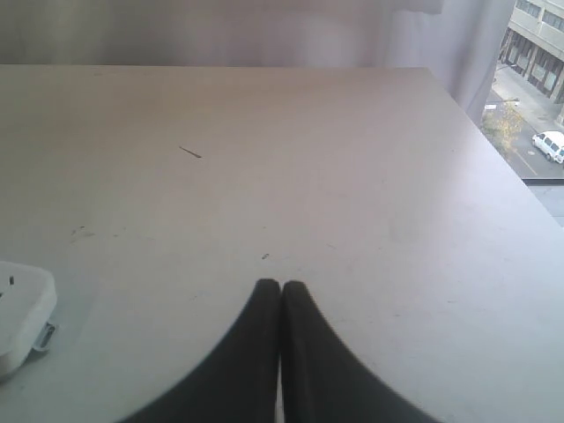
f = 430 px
**Give the depth of point x=400, y=129 relative to the camera. (Unit: centimeters) Digits only.**
51.1

**Give the depth of point x=241, y=207 relative to the camera. (Unit: centimeters) Digits only.**
39.4

**Give the depth of point x=330, y=169 relative to the camera. (Unit: centimeters) Digits only.**
44.3

**Give the depth of point x=97, y=384 relative to the camera. (Unit: centimeters) Digits only.**
25.8

**Give the depth of point x=303, y=118 relative to the camera. (Unit: centimeters) Digits only.**
53.7

**Give the depth of point x=118, y=81 relative to the camera. (Unit: centimeters) Digits only.**
64.1

**Tell me how far into the scene point x=85, y=31 sits, measured from the camera. (Unit: centimeters) Digits only.**
68.4

**What is the true 3D distance from point x=330, y=169 to point x=241, y=207, in centimeters? Digits only.**
10.6

